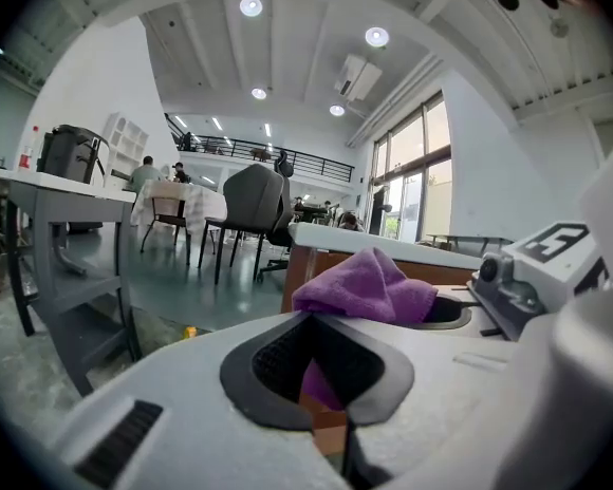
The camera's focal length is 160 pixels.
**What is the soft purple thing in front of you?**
It is a purple cloth that looks like a small towel.

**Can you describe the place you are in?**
I'm in a large, bright indoor space with a high white ceiling, round lights and tall windows. There are tables and chairs around the room, with people sitting at a table in the background and a railed upper level behind them. Close to me, a purple cloth is bunched up by the gripper.

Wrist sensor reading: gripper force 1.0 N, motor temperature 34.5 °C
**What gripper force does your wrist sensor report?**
The wrist sensor reports a gripper force of 1.0 N.

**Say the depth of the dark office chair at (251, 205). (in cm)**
I'd estimate 98.5 centimetres.

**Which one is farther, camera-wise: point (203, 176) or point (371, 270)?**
The more distant is point (203, 176).

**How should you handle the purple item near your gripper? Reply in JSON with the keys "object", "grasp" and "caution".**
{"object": "purple cloth", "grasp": "pinch a raised fold between the fingers and lift slowly", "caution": "check that the fabric does not snag on nearby edges"}

